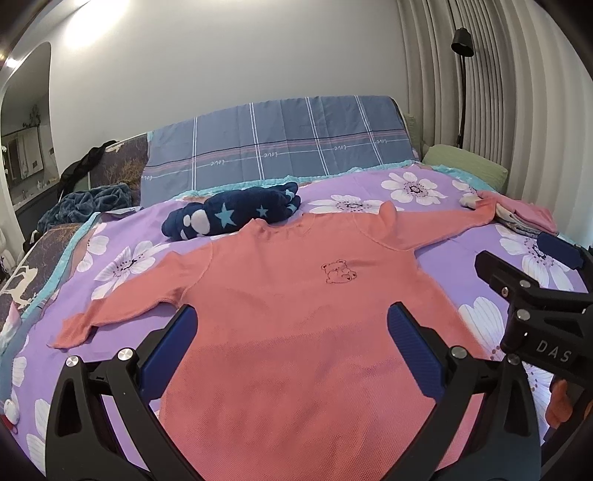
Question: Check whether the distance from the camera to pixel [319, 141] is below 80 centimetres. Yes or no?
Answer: no

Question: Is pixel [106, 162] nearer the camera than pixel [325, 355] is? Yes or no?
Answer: no

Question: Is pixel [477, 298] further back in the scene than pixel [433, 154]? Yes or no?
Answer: no

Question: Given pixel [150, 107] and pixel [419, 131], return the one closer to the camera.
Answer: pixel [150, 107]

